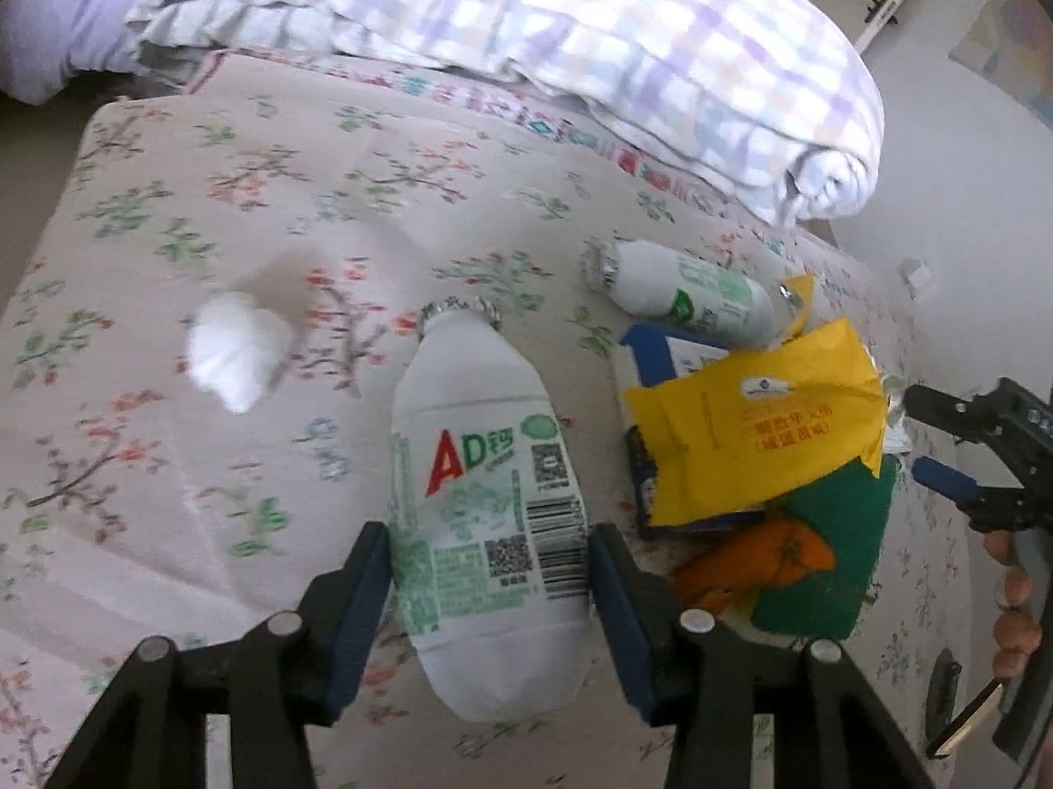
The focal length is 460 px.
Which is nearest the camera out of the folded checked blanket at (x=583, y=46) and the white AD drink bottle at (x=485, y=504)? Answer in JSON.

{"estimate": "white AD drink bottle"}

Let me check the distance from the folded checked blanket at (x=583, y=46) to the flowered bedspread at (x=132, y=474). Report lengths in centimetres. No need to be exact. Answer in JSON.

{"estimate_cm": 32}

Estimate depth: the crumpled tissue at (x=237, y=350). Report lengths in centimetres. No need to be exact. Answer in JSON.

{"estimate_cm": 14}

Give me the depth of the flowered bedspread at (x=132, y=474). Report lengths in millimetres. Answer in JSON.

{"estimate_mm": 126}

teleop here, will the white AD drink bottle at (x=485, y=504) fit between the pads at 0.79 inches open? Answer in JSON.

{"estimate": false}

